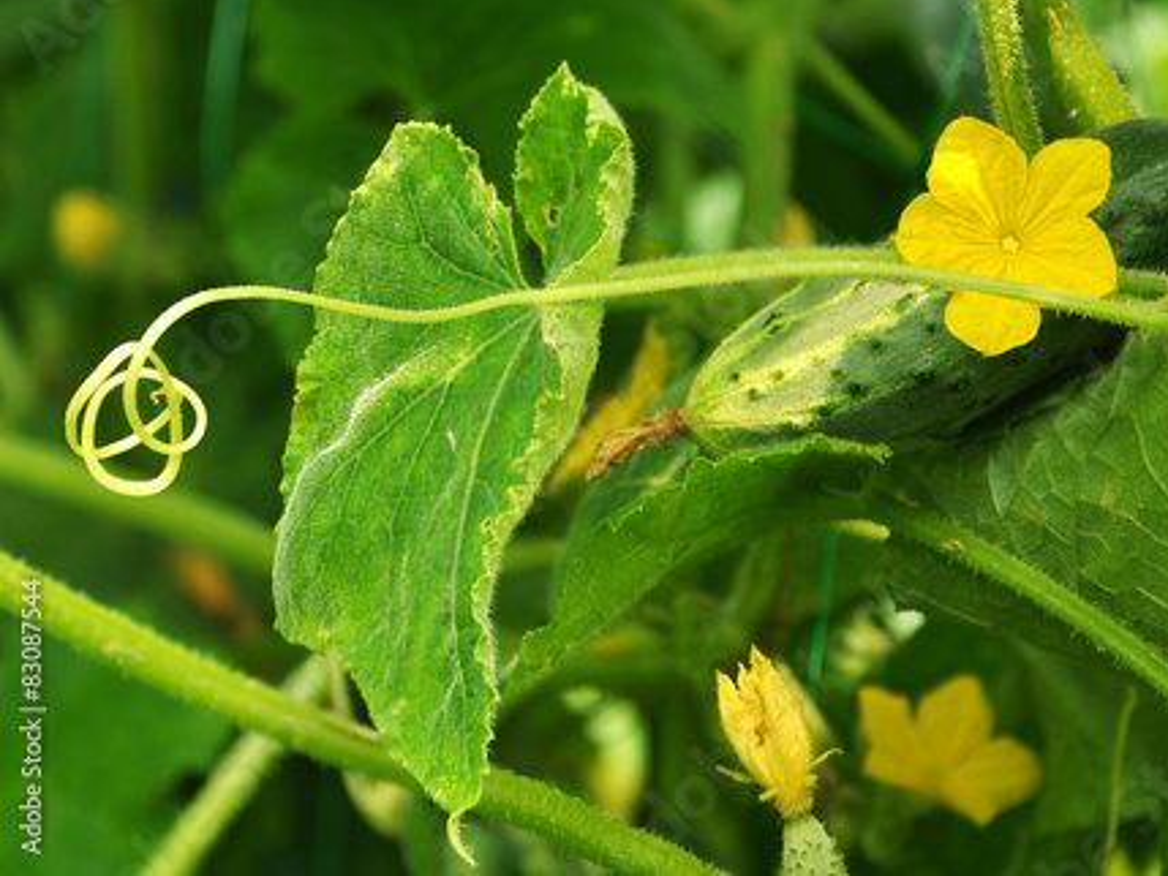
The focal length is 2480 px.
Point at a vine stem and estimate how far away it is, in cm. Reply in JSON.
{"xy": [605, 289], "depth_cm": 41.6}
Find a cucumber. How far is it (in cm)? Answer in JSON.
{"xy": [907, 338], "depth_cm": 44.4}
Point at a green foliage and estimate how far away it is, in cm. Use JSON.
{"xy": [439, 417], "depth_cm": 42.9}
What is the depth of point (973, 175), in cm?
41.8
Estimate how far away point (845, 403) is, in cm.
44.5
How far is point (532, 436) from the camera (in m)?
0.41
